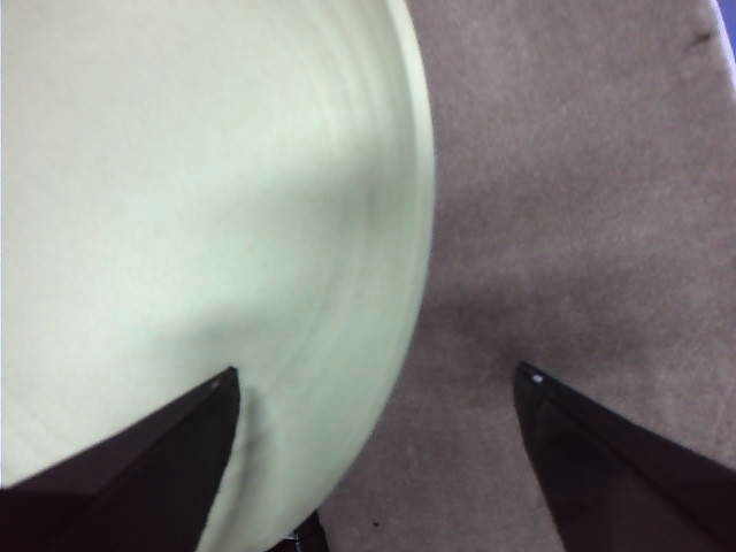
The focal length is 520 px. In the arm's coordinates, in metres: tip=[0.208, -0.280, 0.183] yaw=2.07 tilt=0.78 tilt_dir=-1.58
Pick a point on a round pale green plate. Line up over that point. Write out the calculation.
Round pale green plate: pixel (219, 166)
Where the gripper would land: (376, 382)
Offset right in the picture ≈ -0.042 m
Offset up in the picture ≈ 0.057 m
Picture right, in the arm's axes = (cos(yaw), sin(yaw)) = (cos(2.07), sin(2.07)) = (-0.479, 0.878)
Picture up, in the arm's axes = (-sin(yaw), cos(yaw)) = (-0.878, -0.479)
Move = offset right × picture right + offset up × picture up = -0.042 × (-0.479, 0.878) + 0.057 × (-0.878, -0.479) = (-0.030, -0.064) m
Target = tip + move = (0.208, -0.280) + (-0.030, -0.064) = (0.178, -0.344) m
Distance to move = √((-0.030)² + (-0.064)²) = 0.071 m
Lined up already (within 0.02 m)? 0.071 ≥ 0.02, so no
